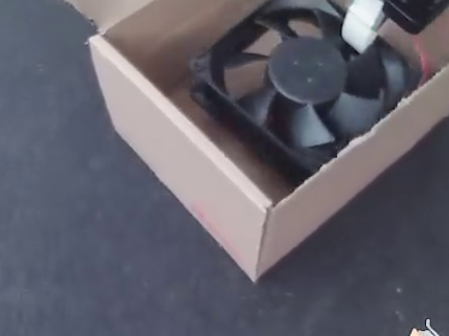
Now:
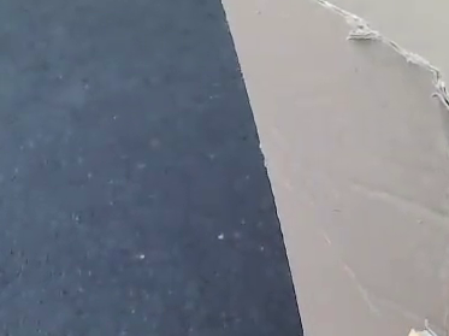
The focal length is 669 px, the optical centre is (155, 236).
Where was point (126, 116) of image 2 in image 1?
[19, 6]
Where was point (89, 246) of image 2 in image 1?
[9, 73]
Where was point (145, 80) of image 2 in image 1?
out of view
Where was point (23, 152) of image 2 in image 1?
out of view
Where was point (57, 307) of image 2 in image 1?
out of view
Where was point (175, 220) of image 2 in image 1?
[57, 44]
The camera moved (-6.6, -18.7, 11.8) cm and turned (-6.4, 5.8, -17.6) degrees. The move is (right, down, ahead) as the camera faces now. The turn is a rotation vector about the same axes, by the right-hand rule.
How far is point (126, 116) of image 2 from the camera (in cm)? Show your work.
Same point in image 1: (19, 6)
Lens distortion: too large to triangulate
Estimated depth ≈ 29.4 cm
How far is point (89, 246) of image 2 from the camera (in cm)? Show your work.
Same point in image 1: (9, 73)
Lens distortion: too large to triangulate
Estimated depth ≈ 27.6 cm
